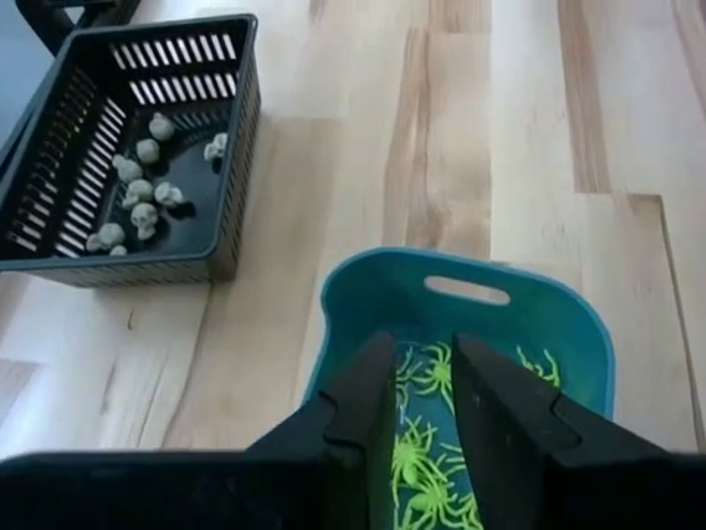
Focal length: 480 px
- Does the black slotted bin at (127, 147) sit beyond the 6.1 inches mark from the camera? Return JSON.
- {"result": true}
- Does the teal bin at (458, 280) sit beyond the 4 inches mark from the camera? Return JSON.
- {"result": true}
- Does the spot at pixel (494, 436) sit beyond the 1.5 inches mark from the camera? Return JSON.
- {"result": true}
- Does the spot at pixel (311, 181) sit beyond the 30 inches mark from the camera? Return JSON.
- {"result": false}
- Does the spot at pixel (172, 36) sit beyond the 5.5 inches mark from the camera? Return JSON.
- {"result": true}
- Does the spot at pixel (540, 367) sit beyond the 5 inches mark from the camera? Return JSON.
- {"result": true}
